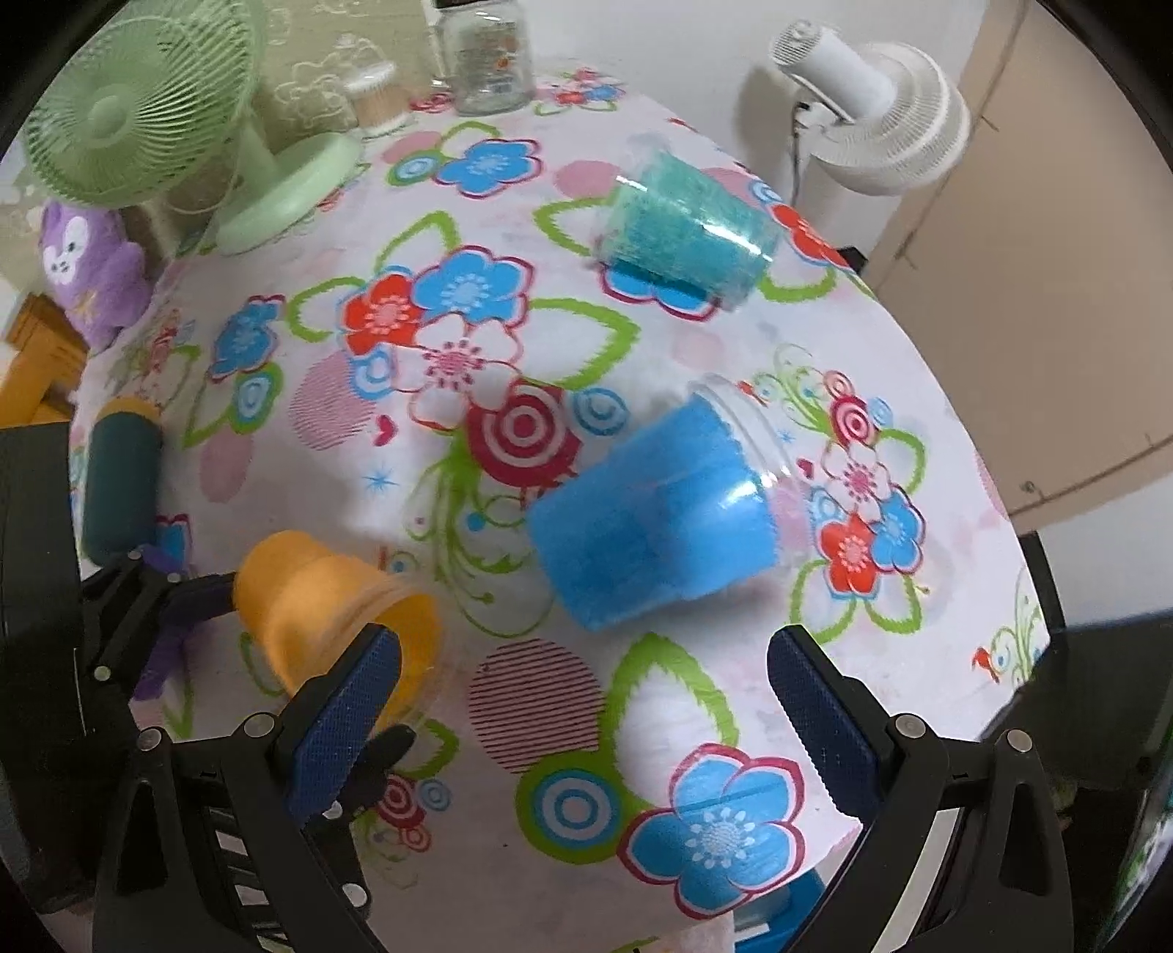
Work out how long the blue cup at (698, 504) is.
82 millimetres.
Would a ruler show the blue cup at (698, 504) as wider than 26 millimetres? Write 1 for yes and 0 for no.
1
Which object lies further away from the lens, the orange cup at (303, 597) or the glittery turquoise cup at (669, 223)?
The glittery turquoise cup.
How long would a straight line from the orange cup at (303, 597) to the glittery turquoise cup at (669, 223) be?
215 millimetres.
